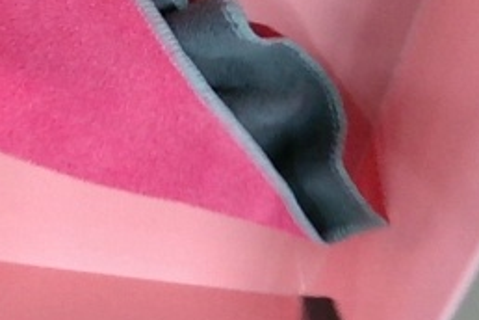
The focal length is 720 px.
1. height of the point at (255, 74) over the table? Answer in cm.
Approximately 1.7 centimetres
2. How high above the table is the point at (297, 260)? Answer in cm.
Approximately 0.0 centimetres
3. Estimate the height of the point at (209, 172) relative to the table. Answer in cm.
Approximately 3.3 centimetres
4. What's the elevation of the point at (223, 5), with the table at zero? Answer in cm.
Approximately 2.1 centimetres
